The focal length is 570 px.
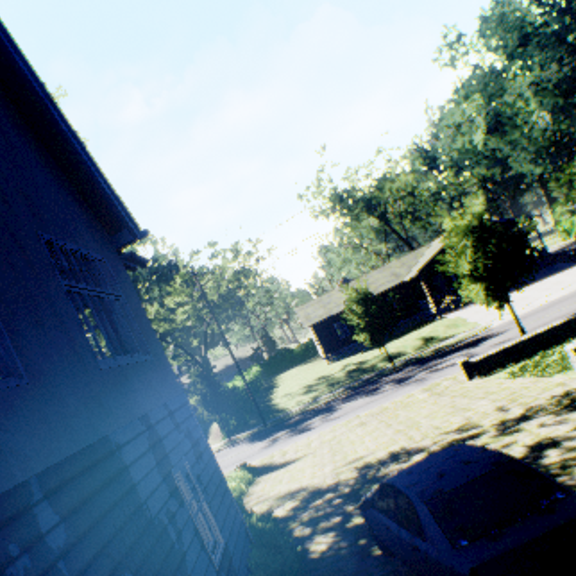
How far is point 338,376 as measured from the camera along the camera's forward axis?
4527cm

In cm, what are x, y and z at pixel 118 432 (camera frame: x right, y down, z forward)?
(-213, 181, 682)

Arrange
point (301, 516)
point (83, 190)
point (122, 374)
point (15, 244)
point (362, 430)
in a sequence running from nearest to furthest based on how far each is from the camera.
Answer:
1. point (15, 244)
2. point (122, 374)
3. point (83, 190)
4. point (301, 516)
5. point (362, 430)

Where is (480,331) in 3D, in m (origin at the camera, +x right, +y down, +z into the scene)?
(11.94, 3.01, 38.36)

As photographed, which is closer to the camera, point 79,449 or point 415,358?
point 79,449

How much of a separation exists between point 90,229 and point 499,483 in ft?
25.3

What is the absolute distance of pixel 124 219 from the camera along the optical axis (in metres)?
11.1

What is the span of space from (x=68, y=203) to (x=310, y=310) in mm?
50151

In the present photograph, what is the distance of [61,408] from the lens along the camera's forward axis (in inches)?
220

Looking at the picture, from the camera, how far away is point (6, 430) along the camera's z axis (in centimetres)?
441

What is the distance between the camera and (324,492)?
1473 cm

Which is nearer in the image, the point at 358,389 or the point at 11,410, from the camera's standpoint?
the point at 11,410

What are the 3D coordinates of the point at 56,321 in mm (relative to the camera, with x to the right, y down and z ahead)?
(-2806, 400, 6601)

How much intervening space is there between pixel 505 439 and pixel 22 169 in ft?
36.8

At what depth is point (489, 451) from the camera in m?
7.86

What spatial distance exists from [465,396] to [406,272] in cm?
3712

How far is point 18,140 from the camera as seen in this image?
8.63m

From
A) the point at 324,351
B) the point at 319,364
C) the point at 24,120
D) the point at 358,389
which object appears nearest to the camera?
the point at 24,120

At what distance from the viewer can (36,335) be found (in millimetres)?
5875

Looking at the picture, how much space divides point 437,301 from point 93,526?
54.2 metres

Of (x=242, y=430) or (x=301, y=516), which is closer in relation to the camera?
(x=301, y=516)

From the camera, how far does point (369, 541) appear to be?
1057 centimetres

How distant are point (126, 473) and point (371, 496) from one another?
4498 millimetres
